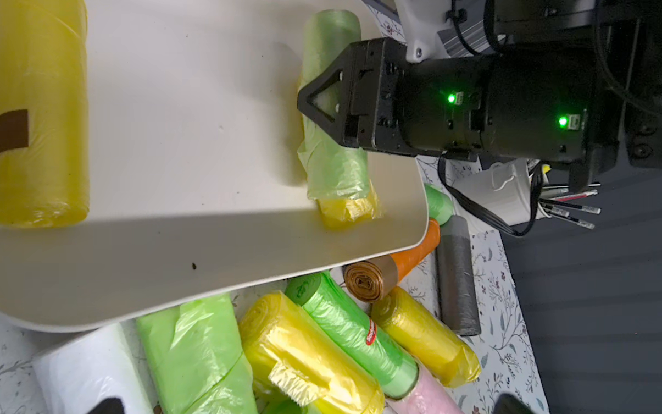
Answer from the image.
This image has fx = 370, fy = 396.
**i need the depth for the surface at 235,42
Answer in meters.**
0.346 meters.

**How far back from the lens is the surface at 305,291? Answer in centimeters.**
30.2 centimeters.

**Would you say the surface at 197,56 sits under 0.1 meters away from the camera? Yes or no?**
No.

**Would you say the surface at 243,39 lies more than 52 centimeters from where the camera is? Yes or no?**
No.

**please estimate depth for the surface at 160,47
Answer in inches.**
11.2 inches.

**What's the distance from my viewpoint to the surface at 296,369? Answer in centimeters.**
25.5 centimeters.

